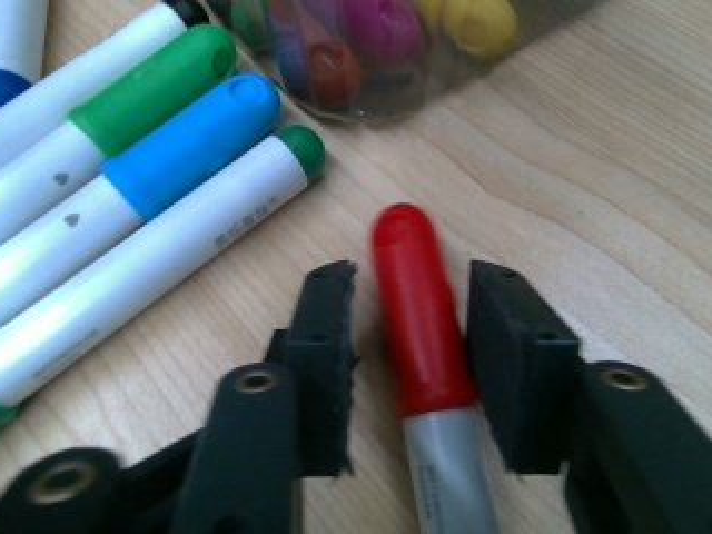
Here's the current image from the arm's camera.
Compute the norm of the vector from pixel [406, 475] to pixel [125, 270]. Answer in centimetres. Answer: They're about 7.4 cm apart.
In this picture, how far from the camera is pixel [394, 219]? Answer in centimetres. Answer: Somewhere near 9.8 cm.
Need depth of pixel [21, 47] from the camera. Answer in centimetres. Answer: Somewhere near 13.4 cm.
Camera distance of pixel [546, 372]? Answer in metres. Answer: 0.068 m or so.
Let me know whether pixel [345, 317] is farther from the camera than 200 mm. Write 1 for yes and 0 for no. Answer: 0
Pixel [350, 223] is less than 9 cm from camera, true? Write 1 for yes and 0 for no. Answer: 0
